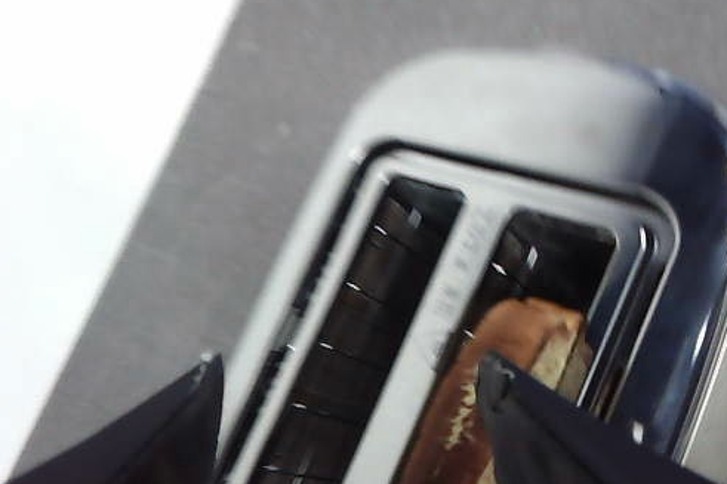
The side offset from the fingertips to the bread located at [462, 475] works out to 1.0 inches right.
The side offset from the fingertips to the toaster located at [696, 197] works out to 3.9 inches right.
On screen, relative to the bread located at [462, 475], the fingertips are higher.
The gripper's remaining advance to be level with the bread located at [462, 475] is 0.9 inches.
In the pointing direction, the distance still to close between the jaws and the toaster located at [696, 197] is 3.4 inches.
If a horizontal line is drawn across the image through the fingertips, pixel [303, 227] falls above it.
